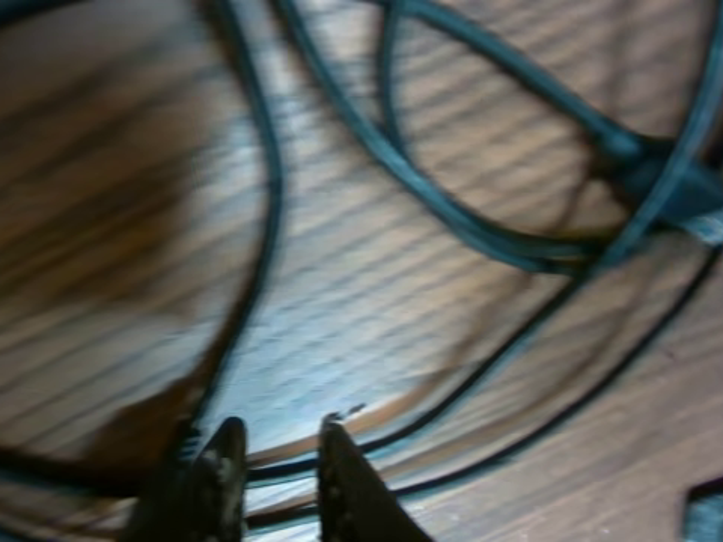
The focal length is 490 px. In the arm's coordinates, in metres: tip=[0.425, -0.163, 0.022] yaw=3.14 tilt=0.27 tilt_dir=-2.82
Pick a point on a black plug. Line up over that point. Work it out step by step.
Black plug: pixel (704, 210)
Spot straight below the gripper: (255, 366)
Error right in the image ≈ 0.114 m
Error up in the image ≈ 0.037 m
Image right, in the arm's axes = (cos(yaw), sin(yaw)) = (cos(3.14), sin(3.14)) = (-1.000, 0.002)
Image up, in the arm's axes = (-sin(yaw), cos(yaw)) = (-0.002, -1.000)
Move = error right * image right + error up * image up = 0.114 * (-1.000, 0.002) + 0.037 * (-0.002, -1.000) = (-0.114, -0.037) m
Goal = tip + move = (0.425, -0.163) + (-0.114, -0.037) = (0.311, -0.200) m
Distance to move = sqrt((-0.114)^2 + (-0.037)^2) = 0.120 m
Lined up to begin with (within 0.02 m)? 0.120 >= 0.02, so no
